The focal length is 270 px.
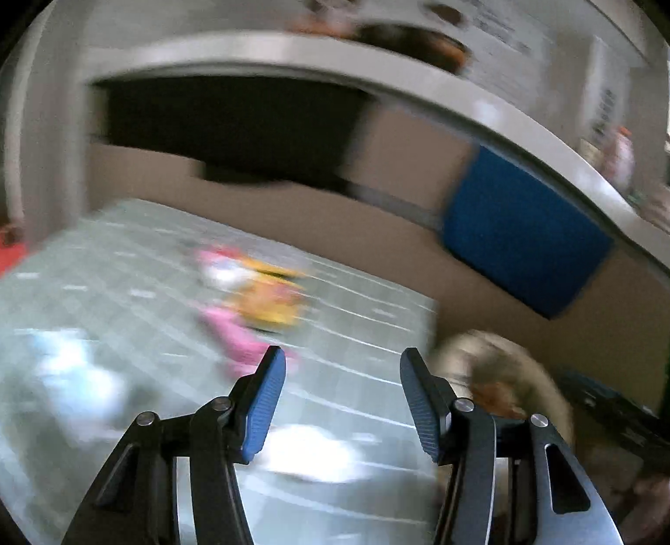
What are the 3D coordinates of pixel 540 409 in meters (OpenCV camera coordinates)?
(0.309, 0.204, 0.276)

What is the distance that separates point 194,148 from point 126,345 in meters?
0.374

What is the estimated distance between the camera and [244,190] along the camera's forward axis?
443mm

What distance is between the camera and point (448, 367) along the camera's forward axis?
11.33 inches

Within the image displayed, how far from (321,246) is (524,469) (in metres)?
0.437

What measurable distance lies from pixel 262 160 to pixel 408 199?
0.795 ft

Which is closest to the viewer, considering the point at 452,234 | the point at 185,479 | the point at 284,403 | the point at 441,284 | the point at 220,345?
the point at 185,479

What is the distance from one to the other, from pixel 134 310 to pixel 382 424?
28.8 centimetres

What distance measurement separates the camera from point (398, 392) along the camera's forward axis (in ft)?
0.855

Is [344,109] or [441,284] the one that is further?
[441,284]

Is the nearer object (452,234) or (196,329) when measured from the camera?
(196,329)

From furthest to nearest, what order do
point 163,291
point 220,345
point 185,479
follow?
point 163,291, point 220,345, point 185,479

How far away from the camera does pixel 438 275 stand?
445 millimetres

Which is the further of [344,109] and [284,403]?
[344,109]

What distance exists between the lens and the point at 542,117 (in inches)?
25.49

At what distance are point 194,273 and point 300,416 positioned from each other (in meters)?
0.234

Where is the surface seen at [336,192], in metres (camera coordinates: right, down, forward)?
(0.001, -0.129, 0.422)

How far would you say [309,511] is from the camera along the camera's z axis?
0.136 m

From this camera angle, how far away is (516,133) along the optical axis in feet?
0.936

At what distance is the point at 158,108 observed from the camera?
376 mm

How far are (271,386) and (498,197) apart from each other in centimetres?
41.5

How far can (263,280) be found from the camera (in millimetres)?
334

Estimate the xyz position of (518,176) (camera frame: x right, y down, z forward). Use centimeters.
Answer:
(28.6, -15.4, 33.1)
